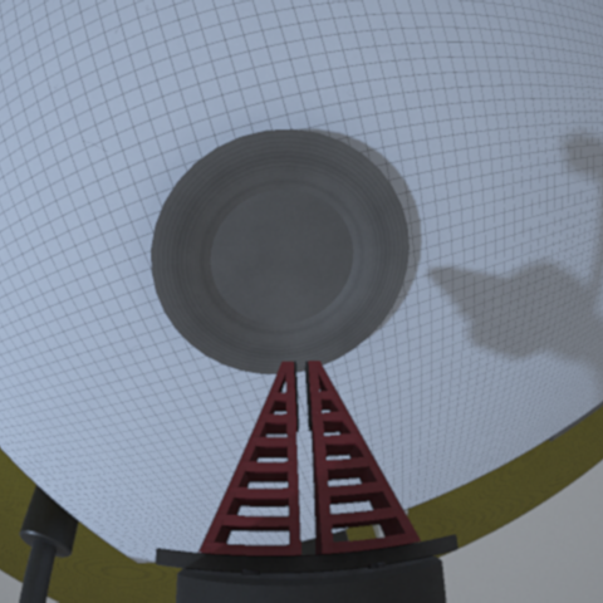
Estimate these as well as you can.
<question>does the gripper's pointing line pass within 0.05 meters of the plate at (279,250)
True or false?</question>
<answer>True.</answer>
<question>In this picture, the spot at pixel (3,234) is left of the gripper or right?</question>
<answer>Left.</answer>
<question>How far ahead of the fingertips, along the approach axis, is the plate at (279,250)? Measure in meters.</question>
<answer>Around 0.097 meters.</answer>
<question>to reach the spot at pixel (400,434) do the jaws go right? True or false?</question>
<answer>True.</answer>
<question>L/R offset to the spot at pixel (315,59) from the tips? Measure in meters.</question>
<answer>0.015 meters right.</answer>
